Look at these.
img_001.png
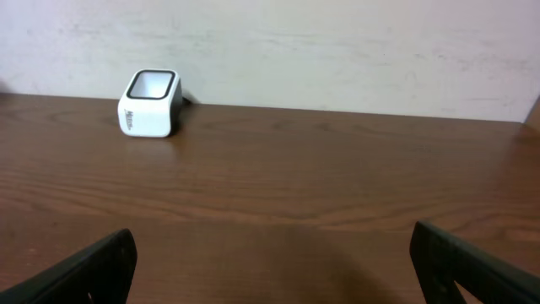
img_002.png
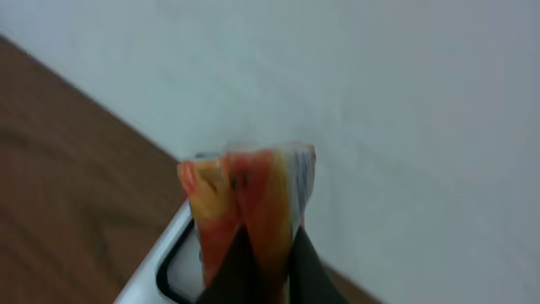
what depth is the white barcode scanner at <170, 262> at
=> It's roughly 17.4 cm from the lens.
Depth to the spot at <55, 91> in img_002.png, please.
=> 29.5 cm or so.
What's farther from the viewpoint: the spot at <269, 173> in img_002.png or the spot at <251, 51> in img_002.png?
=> The farther one is the spot at <251, 51> in img_002.png.
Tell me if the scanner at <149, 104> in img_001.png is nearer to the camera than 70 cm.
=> Yes.
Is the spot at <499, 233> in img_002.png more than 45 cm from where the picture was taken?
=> No.
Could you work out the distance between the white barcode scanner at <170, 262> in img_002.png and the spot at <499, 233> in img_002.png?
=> roughly 26.7 cm
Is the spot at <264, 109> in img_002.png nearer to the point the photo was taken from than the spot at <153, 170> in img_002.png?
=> Yes.
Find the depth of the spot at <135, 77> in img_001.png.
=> 49.6 cm from the camera.
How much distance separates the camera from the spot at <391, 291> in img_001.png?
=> About 25.4 cm from the camera.
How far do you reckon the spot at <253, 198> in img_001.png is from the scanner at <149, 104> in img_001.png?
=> About 24.5 cm apart.
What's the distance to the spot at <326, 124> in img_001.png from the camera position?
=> Around 55.1 cm.
